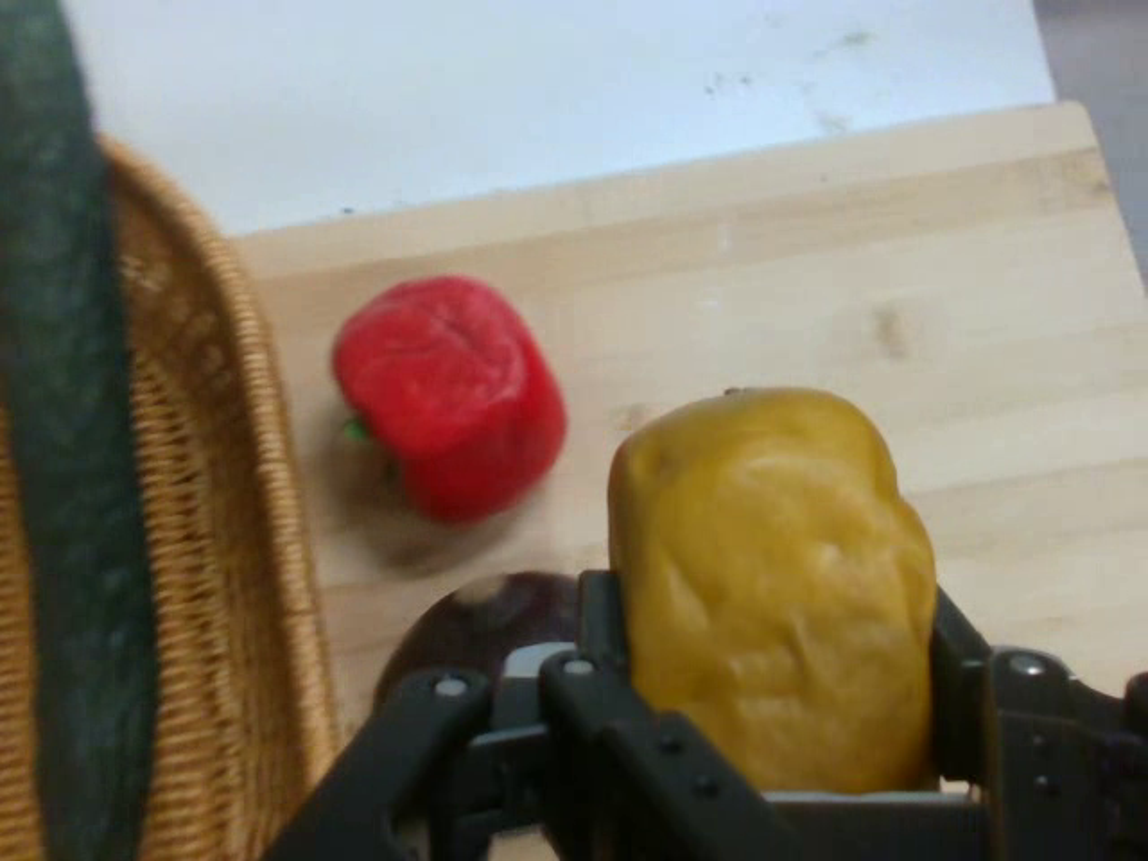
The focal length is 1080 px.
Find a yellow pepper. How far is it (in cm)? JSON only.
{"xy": [775, 583], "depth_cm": 14.7}
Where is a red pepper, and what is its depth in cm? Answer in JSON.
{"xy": [449, 393], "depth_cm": 32.5}
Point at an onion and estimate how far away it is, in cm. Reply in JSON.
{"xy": [485, 630], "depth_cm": 31.1}
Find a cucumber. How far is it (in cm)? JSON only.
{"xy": [70, 467], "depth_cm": 31.5}
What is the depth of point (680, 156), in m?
0.424
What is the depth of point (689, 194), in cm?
41.3
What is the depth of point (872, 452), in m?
0.168
